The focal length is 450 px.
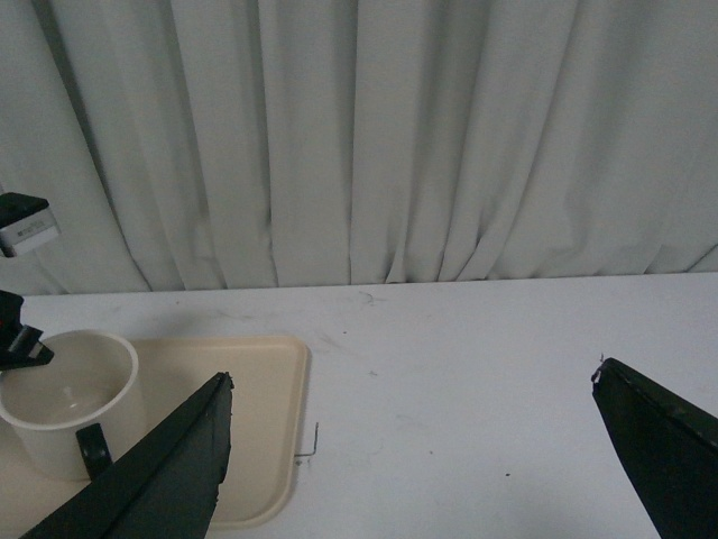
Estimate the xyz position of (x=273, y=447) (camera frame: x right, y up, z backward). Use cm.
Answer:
(-7.6, -15.3, -39.3)

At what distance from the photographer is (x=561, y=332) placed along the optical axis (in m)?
0.525

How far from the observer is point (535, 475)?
1.212 feet

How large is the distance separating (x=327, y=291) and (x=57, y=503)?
0.357 metres

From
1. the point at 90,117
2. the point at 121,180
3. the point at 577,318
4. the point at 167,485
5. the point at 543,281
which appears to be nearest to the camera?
the point at 167,485

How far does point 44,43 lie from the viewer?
0.421m

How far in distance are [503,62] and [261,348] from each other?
391 millimetres

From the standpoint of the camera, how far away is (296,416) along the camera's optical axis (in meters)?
0.413

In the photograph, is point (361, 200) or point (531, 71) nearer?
point (531, 71)

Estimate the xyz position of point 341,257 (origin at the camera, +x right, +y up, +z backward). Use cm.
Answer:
(-2.3, 2.2, -58.2)

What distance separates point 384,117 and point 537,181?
19.9 cm

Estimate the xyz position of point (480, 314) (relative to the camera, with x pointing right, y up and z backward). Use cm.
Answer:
(15.1, -5.0, -55.8)

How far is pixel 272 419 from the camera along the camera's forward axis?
0.420m

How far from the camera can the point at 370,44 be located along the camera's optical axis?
1.382 feet

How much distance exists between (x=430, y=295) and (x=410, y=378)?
0.155 m

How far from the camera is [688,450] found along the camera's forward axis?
0.074 metres

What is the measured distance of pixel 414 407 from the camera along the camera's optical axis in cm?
43.3

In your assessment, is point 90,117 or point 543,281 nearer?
point 90,117

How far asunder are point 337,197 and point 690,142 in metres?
0.400

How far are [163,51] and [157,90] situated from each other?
0.122ft

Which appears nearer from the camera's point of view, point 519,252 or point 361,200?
point 361,200

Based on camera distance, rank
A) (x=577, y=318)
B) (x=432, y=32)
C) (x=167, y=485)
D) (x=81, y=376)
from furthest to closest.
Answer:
(x=577, y=318)
(x=432, y=32)
(x=81, y=376)
(x=167, y=485)

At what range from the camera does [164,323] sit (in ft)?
1.794
